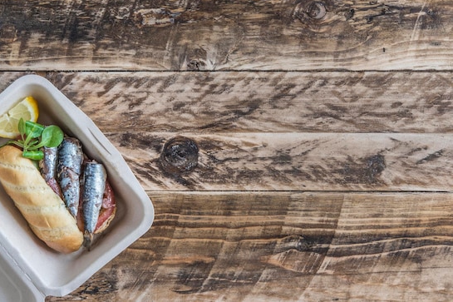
What's the depth of the fish skin at (92,197) in this frame? I need it in inches. 36.6 inches.
How far is the surface at (223,114) located from the green herb garnish at (36,138)? I need it in inches. 8.4 inches.
How far off is the lemon wedge from whoever took this picture? I need it in inches. 36.4 inches.
What distance separates the green herb garnish from the camera? I need it in inches. 36.8 inches.
Tell me the distance between the lemon wedge at (14,117) and the fish skin at (92,197). I need it in inches. 4.7 inches.
How long would a straight line from the crusty bread roll at (36,200) to the baguette sandwich at (57,198) be? I need it in inches. 0.9 inches.
How far back from the lens is the baguette sandwich? I need it in inches. 36.0 inches.
does the camera sit more than 60 inches from the surface at (223,114)
Yes or no? No.
